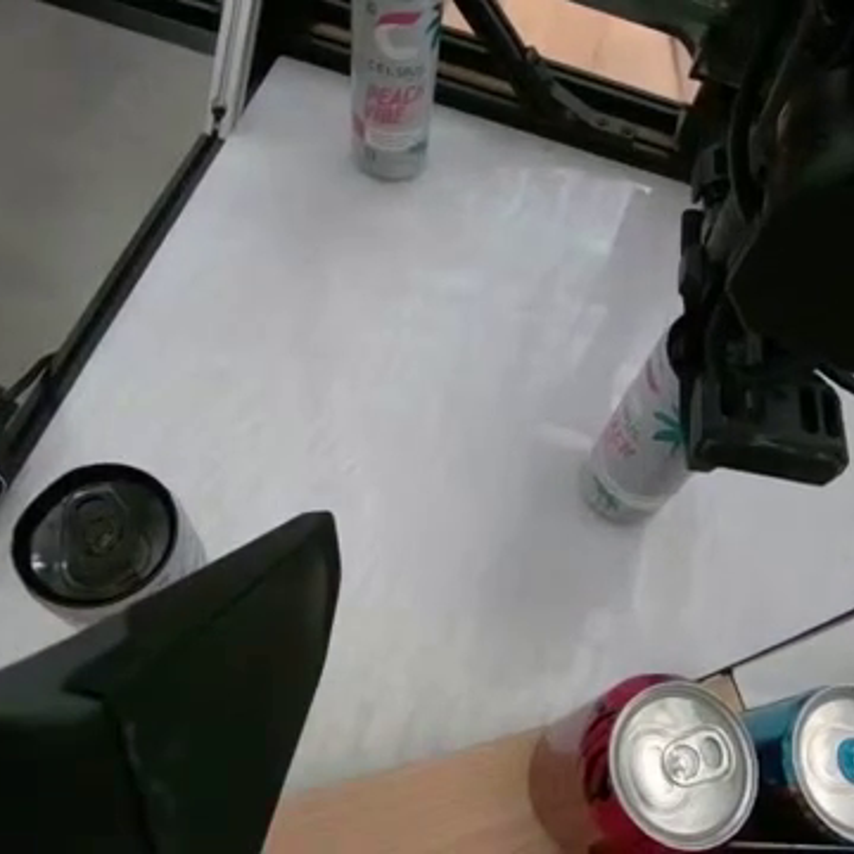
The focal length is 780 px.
What's the straight-line gap from fingertip to the red-topped can at (674, 760) (centimetres)?
Measured from the fingertips, the red-topped can at (674, 760) is 19.1 cm away.
How far do I need to slide sideways to line up with the blue-topped can at (845, 765) (centimetres)?
For the fingers to line up with the blue-topped can at (845, 765), the hand should shift 9.9 cm to the right.
Along the approach axis, how far is the blue-topped can at (845, 765) ahead of the jaws (centimetres)?
Counting only the direction the gripper points, the blue-topped can at (845, 765) is ahead of the jaw tips by 11.3 cm.
